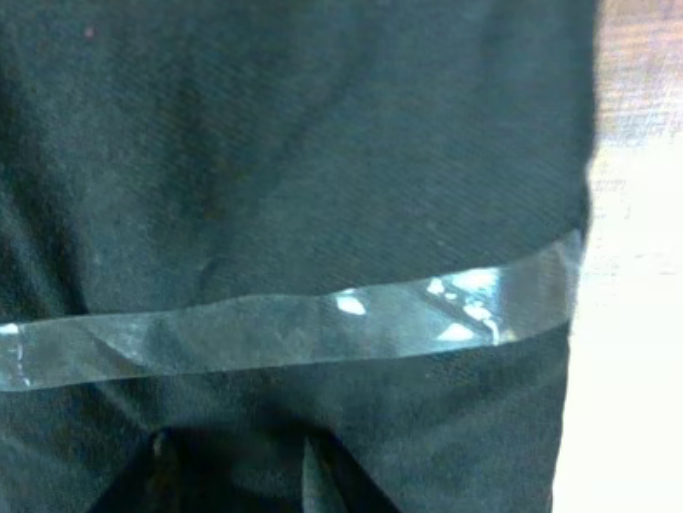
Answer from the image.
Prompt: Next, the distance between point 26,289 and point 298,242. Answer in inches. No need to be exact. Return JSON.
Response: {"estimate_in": 2}

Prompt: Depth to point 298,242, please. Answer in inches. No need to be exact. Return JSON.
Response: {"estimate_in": 4}

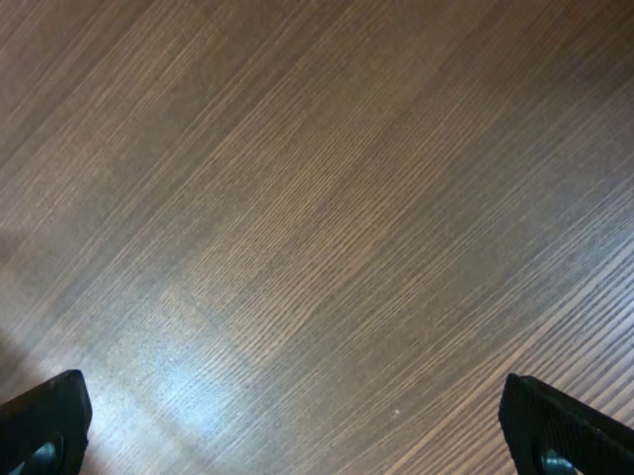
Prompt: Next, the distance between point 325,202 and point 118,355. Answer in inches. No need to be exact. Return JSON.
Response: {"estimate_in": 8}

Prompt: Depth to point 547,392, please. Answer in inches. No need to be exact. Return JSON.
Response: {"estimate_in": 3}

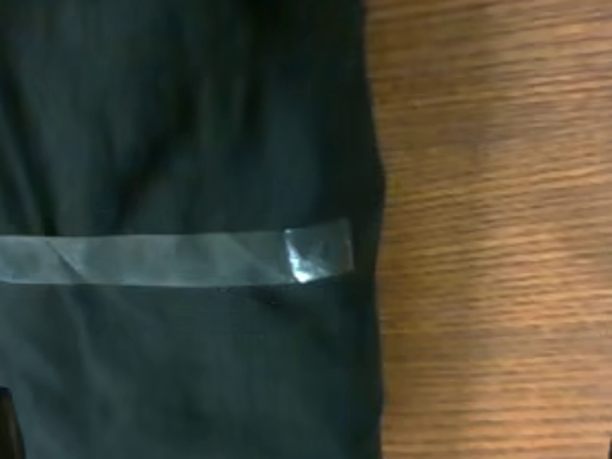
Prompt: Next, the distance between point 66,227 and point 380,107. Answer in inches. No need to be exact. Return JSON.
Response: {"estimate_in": 3}

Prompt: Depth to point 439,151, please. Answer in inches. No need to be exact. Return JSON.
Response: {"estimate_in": 7}

